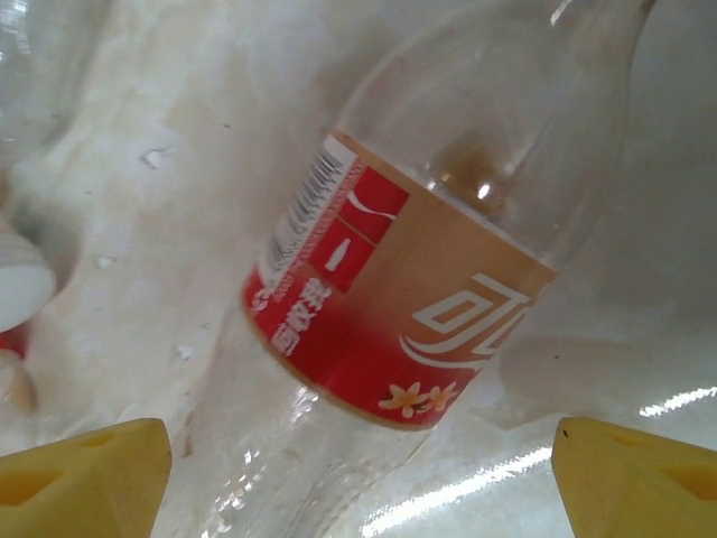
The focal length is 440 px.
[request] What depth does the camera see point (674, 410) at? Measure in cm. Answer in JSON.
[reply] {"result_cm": 11.9}
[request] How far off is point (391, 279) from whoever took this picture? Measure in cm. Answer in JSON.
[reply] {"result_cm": 8.0}
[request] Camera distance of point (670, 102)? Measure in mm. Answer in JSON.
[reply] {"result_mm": 114}
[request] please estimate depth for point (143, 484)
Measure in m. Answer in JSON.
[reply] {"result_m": 0.084}
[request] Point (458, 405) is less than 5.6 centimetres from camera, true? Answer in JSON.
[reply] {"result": false}
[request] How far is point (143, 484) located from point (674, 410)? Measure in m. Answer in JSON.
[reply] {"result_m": 0.132}
